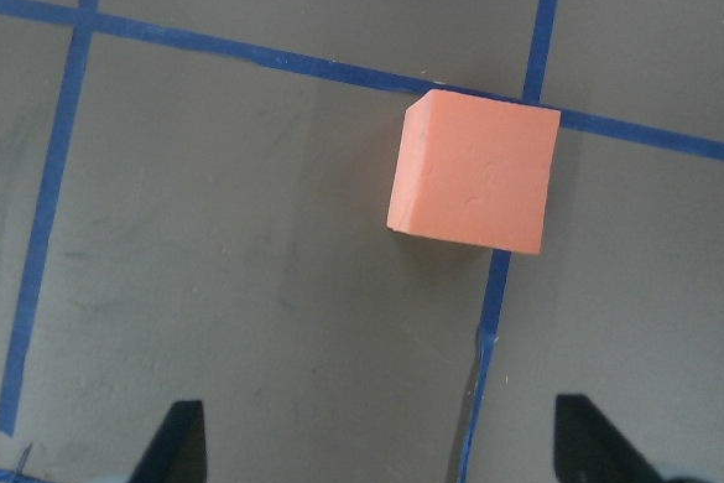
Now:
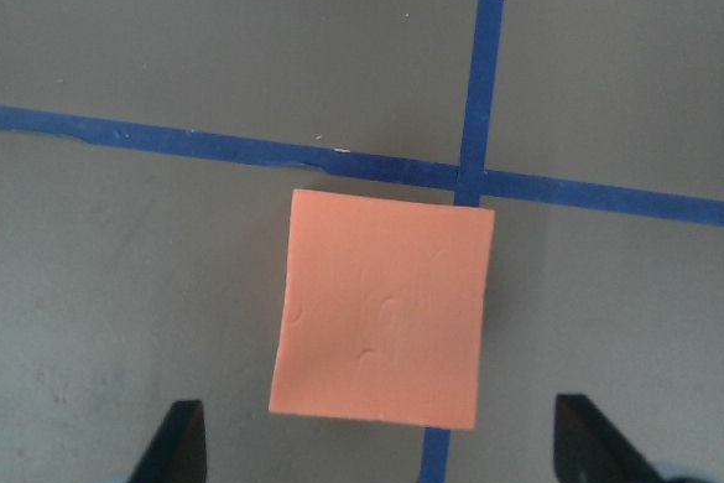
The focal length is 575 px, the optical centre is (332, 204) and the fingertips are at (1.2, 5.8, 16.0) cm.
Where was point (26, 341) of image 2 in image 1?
[202, 205]
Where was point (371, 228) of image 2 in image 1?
[480, 118]
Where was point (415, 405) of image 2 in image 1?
[502, 235]
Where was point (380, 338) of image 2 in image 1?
[482, 190]
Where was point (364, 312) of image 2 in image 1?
[472, 172]
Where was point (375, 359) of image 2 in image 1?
[478, 203]
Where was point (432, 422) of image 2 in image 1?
[512, 248]
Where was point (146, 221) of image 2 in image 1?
[296, 124]
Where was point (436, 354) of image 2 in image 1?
[518, 203]
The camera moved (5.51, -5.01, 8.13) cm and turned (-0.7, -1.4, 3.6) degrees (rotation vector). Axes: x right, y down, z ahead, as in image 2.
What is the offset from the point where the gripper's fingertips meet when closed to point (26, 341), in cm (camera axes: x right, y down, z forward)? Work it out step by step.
Same point in image 1: (202, 205)
Lens distortion: small
With the camera's turn undone = (202, 205) rotated by (0.7, 1.4, -3.6) degrees = (217, 206)
Disparity in x = 217 - 26 = 191 px
Pixels from centre = 217 - 332 = -115 px
Depth = (focal length × move right - pixels from centre × move ahead) / disparity = (575 × 5.51 - (-115) × 8.13) / 191 = (3168.25 - (-934.95)) / 191 = 4103.2 / 191 = 21.5 cm
Right of the camera = (x - centre x) × depth / focal length = (26 - 332) × 21.5 / 575 = -11.4 cm
Down from the camera = (y - centre y) × depth / focal length = (341 - 204) × 21.5 / 575 = 5.1 cm
Offset = (right, down, depth) - fingertips = (-11.4, 5.1, 21.5) - (1.2, 5.8, 16.0) = (-12.6, -0.7, 5.5) cm
Between the fingers? no
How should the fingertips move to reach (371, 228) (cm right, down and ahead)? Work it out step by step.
Same point in image 1: (480, 118)
Lens distortion: small
With the camera's turn undone = (480, 118) rotated by (0.7, 1.4, -3.6) degrees = (489, 101)
Disparity in y = 101 - 228 = -127 px
Pixels from centre = 101 - 204 = -103 px
Depth = (focal length × move down - pixels from centre × move ahead) / disparity = (575 × (-5.01) - (-103) × 8.13) / (-127) = (-2880.75 - (-837.39)) / (-127) = -2043.36 / (-127) = 16.1 cm
Right of the camera = (x - centre x) × depth / focal length = (371 - 332) × 16.1 / 575 = 1.1 cm
Down from the camera = (y - centre y) × depth / focal length = (228 - 204) × 16.1 / 575 = 0.7 cm
Offset = (right, down, depth) - fingertips = (1.1, 0.7, 16.1) - (1.2, 5.8, 16.0) = (-0.1, -5.1, 0.1) cm
Between the fingers? no
